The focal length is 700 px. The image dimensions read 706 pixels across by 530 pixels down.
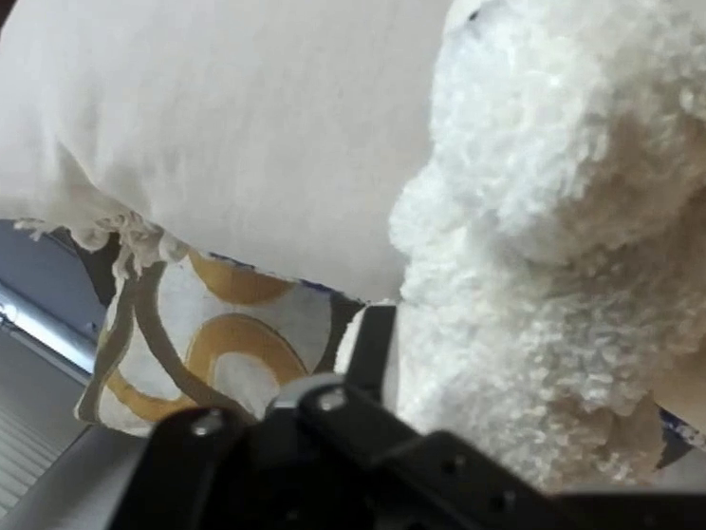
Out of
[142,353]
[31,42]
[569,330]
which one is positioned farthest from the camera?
[142,353]

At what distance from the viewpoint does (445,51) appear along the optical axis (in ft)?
0.532

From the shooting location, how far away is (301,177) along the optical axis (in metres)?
0.233

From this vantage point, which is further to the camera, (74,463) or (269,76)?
(74,463)

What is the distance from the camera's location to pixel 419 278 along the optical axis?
18.3 cm

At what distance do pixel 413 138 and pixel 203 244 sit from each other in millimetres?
87

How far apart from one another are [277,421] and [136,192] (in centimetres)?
15.5

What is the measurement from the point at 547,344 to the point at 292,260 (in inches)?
4.23

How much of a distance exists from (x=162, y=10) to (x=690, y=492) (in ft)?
0.695

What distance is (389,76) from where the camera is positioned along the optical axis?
8.58 inches

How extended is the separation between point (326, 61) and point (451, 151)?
0.275 feet

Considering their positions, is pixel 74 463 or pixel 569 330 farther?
pixel 74 463

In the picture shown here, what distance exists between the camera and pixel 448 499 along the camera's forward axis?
84mm

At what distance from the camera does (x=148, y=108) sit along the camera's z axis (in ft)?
0.790

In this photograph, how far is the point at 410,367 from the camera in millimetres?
186

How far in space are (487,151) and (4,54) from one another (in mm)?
198

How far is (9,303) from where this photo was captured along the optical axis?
30.92 inches

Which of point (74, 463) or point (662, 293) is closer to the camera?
point (662, 293)

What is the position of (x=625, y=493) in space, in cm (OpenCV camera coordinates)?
(3.7, 3.2, 9.3)

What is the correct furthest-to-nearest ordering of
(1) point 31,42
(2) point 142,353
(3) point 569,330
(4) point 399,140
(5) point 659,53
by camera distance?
(2) point 142,353, (1) point 31,42, (4) point 399,140, (3) point 569,330, (5) point 659,53

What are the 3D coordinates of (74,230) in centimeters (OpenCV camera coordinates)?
(-10.5, -1.3, 28.3)

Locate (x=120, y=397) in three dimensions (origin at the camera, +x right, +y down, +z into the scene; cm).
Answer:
(-13.7, 7.9, 43.9)

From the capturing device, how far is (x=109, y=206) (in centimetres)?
26.9
